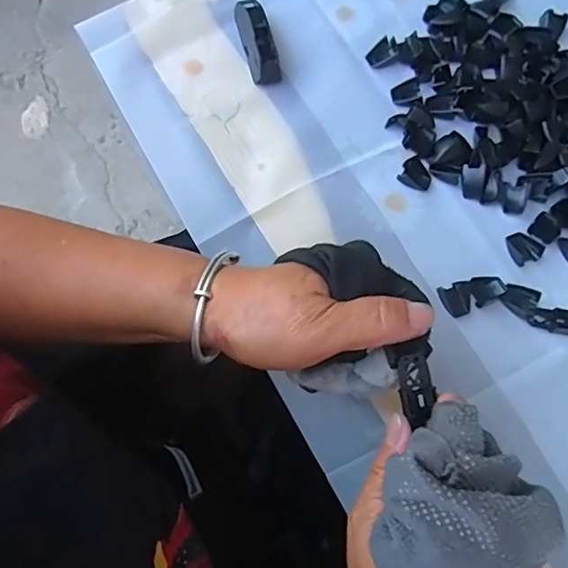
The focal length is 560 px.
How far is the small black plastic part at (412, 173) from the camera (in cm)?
40.5
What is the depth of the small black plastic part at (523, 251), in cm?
38.9
